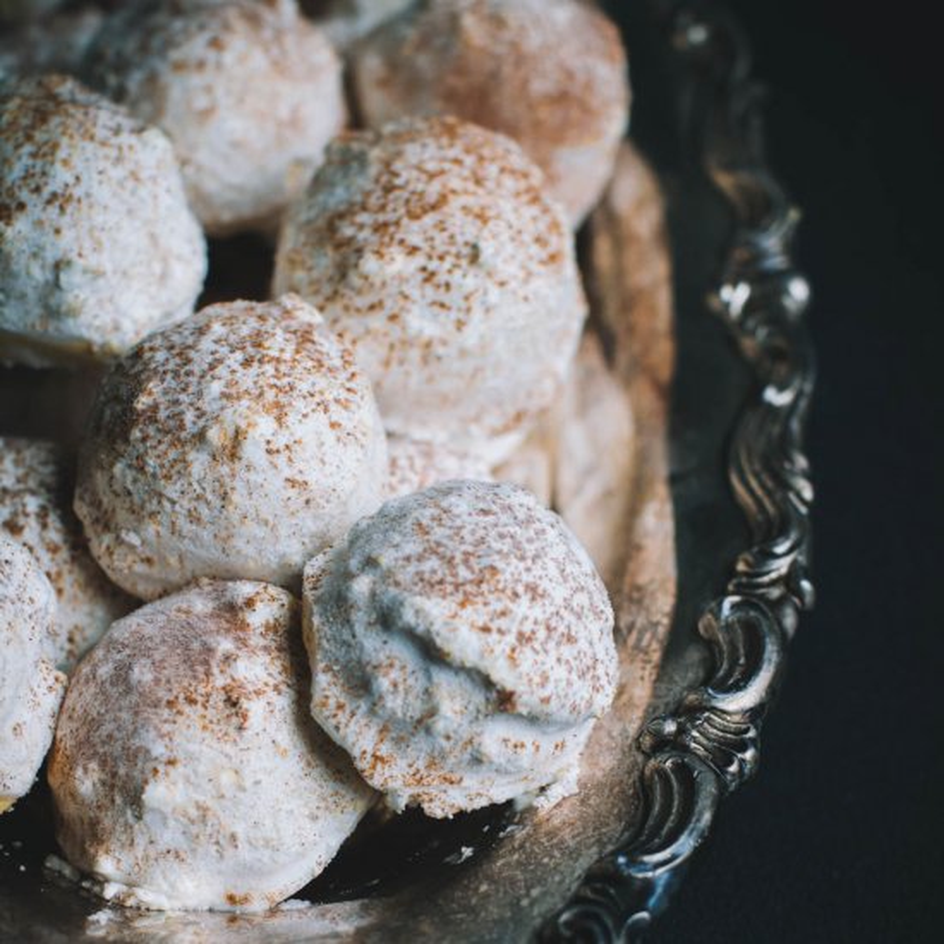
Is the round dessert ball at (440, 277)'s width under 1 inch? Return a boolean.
False

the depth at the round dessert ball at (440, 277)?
10.3 inches

